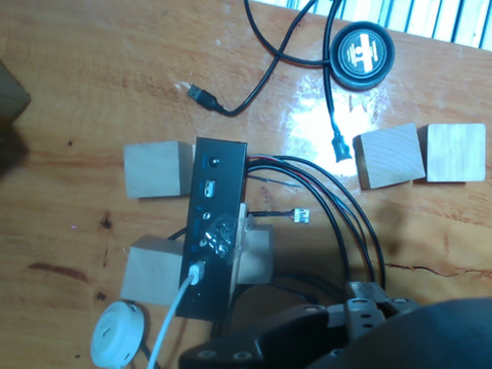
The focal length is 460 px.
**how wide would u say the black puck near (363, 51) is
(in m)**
Approx. 0.058 metres

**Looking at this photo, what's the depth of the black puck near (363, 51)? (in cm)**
Approx. 42.9 centimetres

